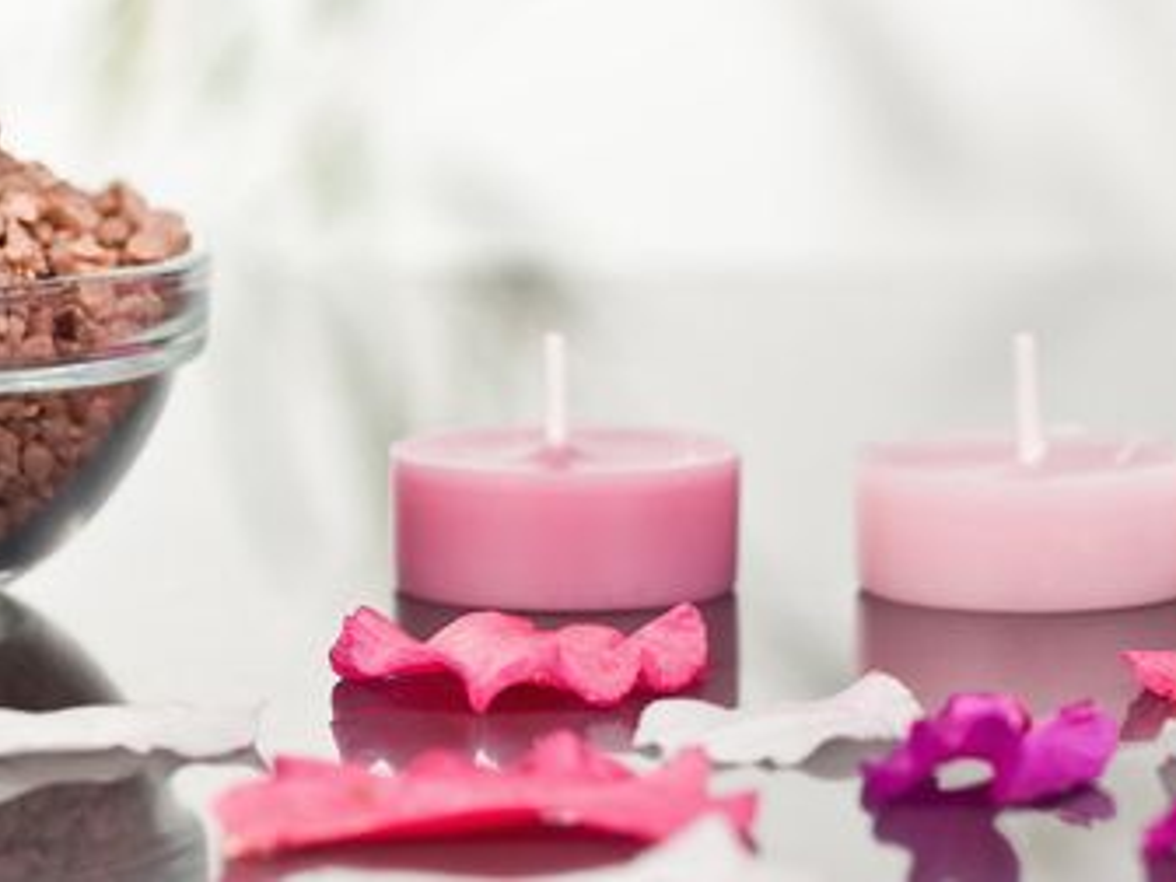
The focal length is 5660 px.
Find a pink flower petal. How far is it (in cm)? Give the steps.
Location: (470, 799)
Opposite edges: (218, 813), (750, 799)
Apparent size = sqrt((750 - 218)^2 + (813 - 799)^2) = 532 px
True size: about 5.0 cm
Distance = focal length * true size / apparent size = 5660 * 5.0 / 532 = 53.2 cm
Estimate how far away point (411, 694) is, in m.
0.602
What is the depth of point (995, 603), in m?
0.643
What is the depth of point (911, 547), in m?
0.648
